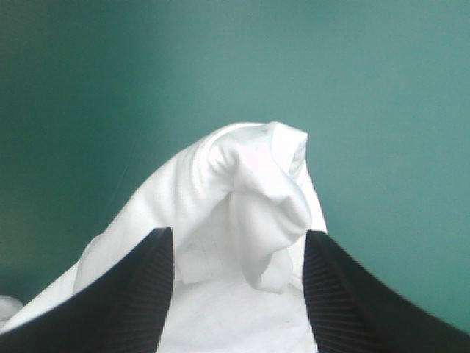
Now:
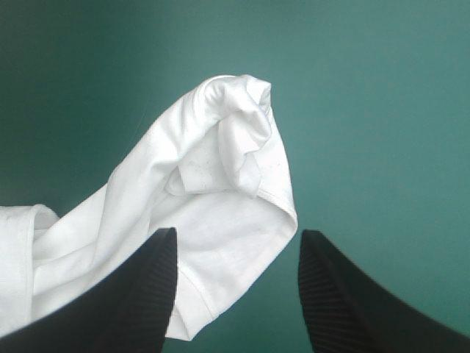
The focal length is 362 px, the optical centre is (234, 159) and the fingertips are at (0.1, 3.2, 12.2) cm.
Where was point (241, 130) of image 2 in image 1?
[265, 216]
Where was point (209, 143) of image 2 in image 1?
[217, 219]
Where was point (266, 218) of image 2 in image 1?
[298, 306]
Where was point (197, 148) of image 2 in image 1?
[198, 227]
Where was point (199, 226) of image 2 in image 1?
[205, 320]
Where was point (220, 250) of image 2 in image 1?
[234, 349]
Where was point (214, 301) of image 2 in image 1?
out of view
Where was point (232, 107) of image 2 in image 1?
[251, 187]
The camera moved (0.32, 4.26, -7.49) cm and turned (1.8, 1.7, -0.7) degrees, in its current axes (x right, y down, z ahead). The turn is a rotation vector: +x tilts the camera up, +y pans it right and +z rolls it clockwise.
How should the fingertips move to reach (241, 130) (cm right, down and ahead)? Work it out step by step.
In image 1: (265, 216)
Lens distortion: small
Without the rotation = (265, 216) rotated by (-1.8, -1.7, 0.7) degrees = (254, 228)
Parallax in y = 228 − 130 = 98 px
Pixels from centre = 228 − 159 = 69 px
Depth = (focal length × move down − pixels from centre × move ahead) / parallax = (362 × 4.26 − 69 × (-7.49)) / 98 = (1542.12 − (-516.81)) / 98 = 2058.93 / 98 = 21.0 cm
Right of the camera = (x − centre x) × depth / focal length = (241 − 234) × 21.0 / 362 = 0.4 cm
Down from the camera = (y − centre y) × depth / focal length = (130 − 159) × 21.0 / 362 = -1.7 cm
From the fingertips = (right, down, depth) − fingertips = (0.4, -1.7, 21.0) − (0.1, 3.2, 12.2) = (0.3, -4.9, 8.8) cm
Is that point where the fingertips would close? no
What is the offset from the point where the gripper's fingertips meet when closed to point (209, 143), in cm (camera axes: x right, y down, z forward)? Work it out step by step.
In image 1: (217, 219)
Lens distortion: small
Without the rotation = (217, 219) rotated by (-1.8, -1.7, 0.7) degrees = (205, 231)
Parallax in y = 231 − 143 = 88 px
Pixels from centre = 231 − 159 = 72 px
Depth = (focal length × move down − pixels from centre × move ahead) / parallax = (362 × 4.26 − 72 × (-7.49)) / 88 = (1542.12 − (-539.28)) / 88 = 2081.4 / 88 = 23.7 cm
Right of the camera = (x − centre x) × depth / focal length = (209 − 234) × 23.7 / 362 = -1.6 cm
Down from the camera = (y − centre y) × depth / focal length = (143 − 159) × 23.7 / 362 = -1.0 cm
From the fingertips = (right, down, depth) − fingertips = (-1.6, -1.0, 23.7) − (0.1, 3.2, 12.2) = (-1.7, -4.2, 11.5) cm
Is that point where the fingertips would close? no
